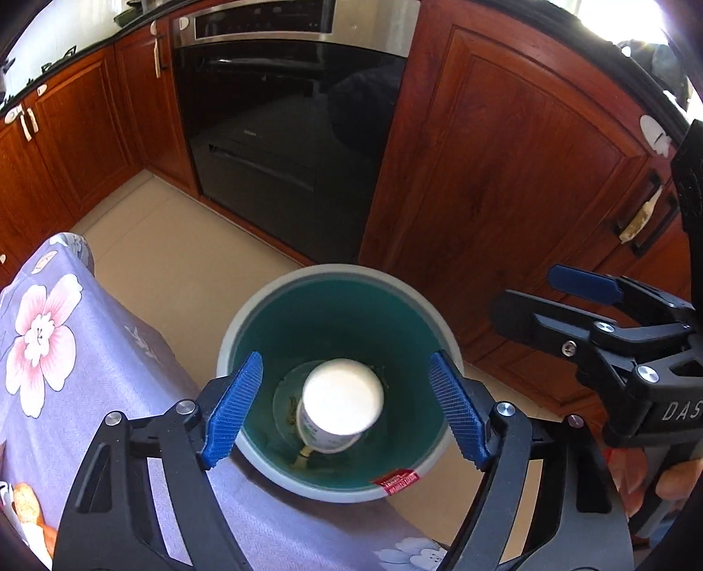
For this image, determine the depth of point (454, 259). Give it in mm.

435mm

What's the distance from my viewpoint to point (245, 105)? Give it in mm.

424mm

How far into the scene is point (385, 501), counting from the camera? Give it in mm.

325mm

